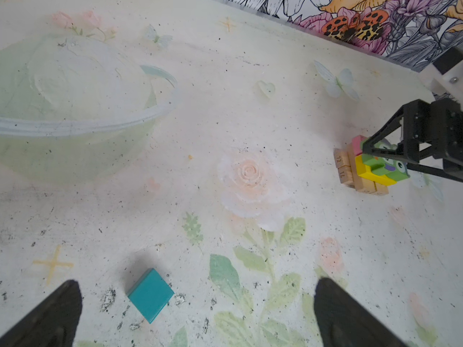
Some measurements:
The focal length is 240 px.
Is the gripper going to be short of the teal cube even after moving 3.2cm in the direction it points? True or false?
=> true
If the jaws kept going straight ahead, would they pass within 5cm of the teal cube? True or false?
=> false
